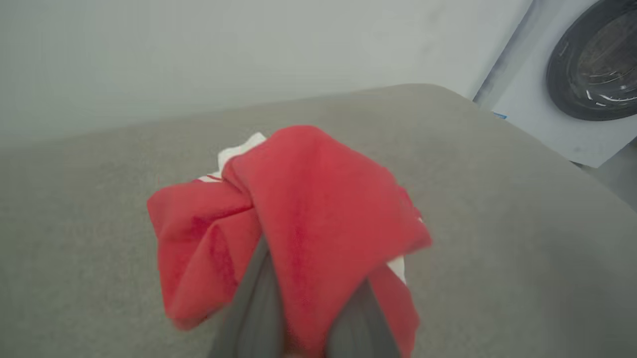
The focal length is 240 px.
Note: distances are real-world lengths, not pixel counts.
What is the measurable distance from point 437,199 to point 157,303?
0.890 ft

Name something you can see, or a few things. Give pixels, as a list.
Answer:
- washing machine door (594,60)
- garment (308,213)

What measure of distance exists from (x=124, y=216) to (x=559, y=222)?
45.1 centimetres

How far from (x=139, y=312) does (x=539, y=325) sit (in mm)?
304

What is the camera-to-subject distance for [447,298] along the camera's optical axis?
19.3 centimetres

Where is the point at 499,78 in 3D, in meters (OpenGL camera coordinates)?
(0.793, 0.401, -1.018)

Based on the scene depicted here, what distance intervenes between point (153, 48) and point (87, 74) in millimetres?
114

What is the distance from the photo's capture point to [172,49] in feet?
1.39

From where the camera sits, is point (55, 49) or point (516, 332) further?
point (55, 49)

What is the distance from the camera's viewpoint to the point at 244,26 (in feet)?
1.49

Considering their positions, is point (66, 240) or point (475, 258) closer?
point (66, 240)

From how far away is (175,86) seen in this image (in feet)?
1.53

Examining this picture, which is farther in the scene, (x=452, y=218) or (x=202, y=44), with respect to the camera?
(x=202, y=44)

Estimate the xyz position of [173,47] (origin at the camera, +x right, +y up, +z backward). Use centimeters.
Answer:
(-25.2, 21.9, -42.2)

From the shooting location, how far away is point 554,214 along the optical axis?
0.923 ft

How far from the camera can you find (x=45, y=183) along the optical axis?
203mm

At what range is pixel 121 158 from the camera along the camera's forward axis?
23.5 centimetres

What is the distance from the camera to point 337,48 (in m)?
0.58
